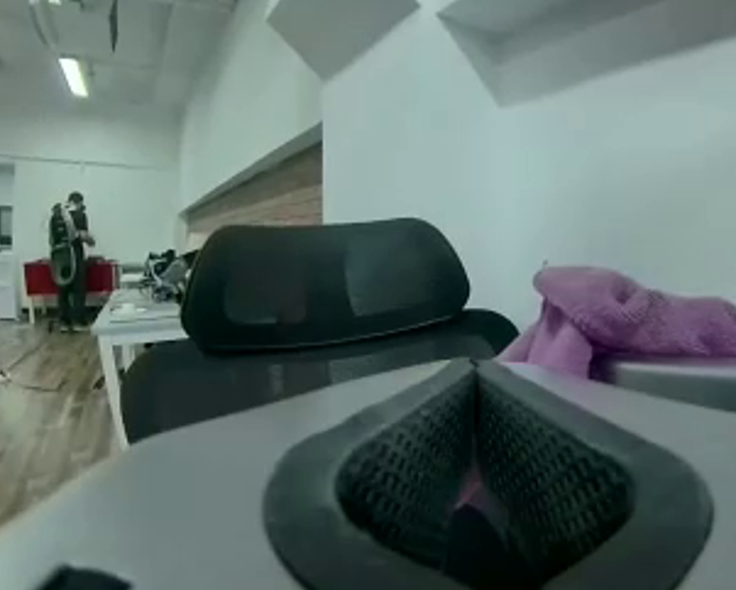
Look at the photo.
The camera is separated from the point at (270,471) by 7 cm.
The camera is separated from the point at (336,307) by 54 cm.
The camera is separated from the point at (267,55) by 150 cm.
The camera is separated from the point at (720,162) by 32 cm.
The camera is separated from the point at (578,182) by 52 cm.
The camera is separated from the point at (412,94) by 56 cm.
